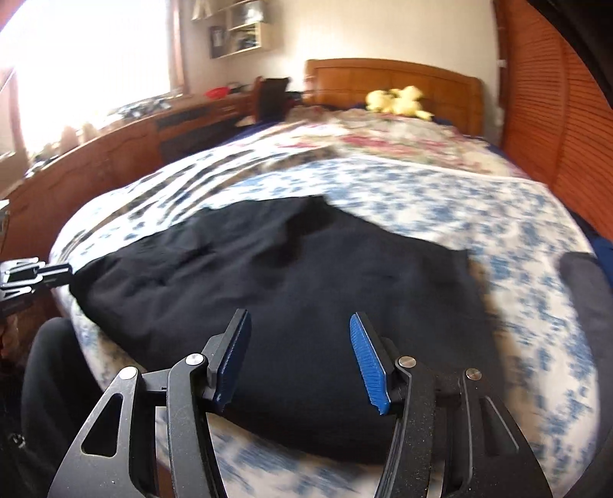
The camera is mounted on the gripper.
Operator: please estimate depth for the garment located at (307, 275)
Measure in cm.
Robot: Approximately 25.0cm.
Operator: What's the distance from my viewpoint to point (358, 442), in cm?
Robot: Approximately 11.7cm.
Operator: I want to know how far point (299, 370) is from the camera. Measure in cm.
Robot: Approximately 16.2cm.
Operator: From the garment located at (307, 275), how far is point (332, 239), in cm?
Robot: Approximately 7.0cm.
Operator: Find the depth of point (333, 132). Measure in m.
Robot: Approximately 1.077m.
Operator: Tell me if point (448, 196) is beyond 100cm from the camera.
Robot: No.
